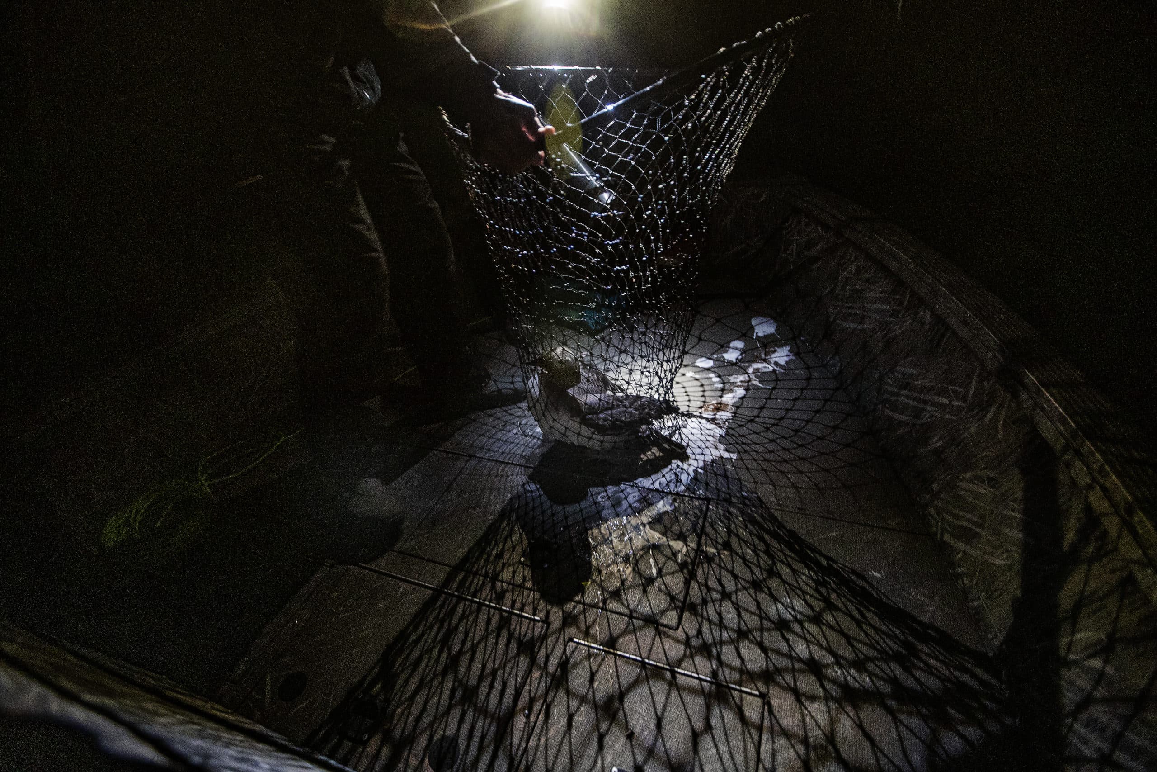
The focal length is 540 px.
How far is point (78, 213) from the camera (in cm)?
87.4
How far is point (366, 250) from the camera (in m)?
1.117
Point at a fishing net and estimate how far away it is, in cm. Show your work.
Position in the image: (617, 228)
Endpoints: (551, 437), (669, 75)
Size in the image = √((669 − 551)² + (437 − 75)²) = 381 px
True size ≈ 80.0 cm
Distance from the camera = focal length × true size ÷ size in the image = 540 × 80.0 ÷ 381 = 113.4 cm
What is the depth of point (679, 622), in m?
0.756
